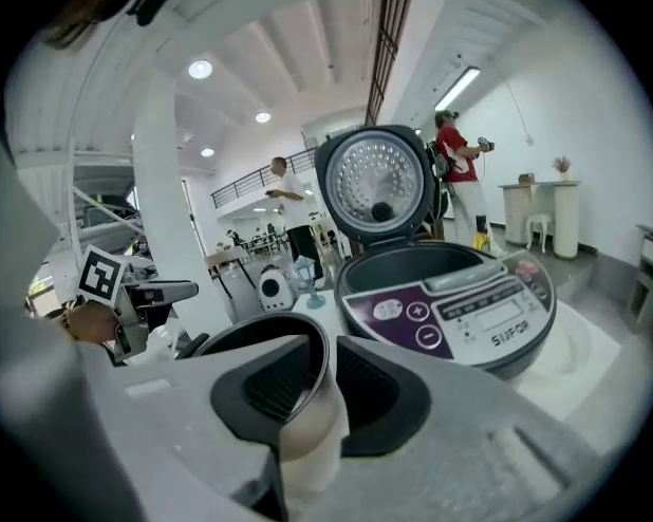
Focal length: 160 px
Q1. What is the depth value of pixel (322,126) (cm)? A rough figure will do.
A1. I'd estimate 465 centimetres.

Q2. distance from camera to pixel (377,225) (cm)? A rough figure will do.
A2. 38 centimetres.

Q3. distance camera pixel (347,167)
Answer in cm. A rough figure will do.
A3. Maybe 33 centimetres.

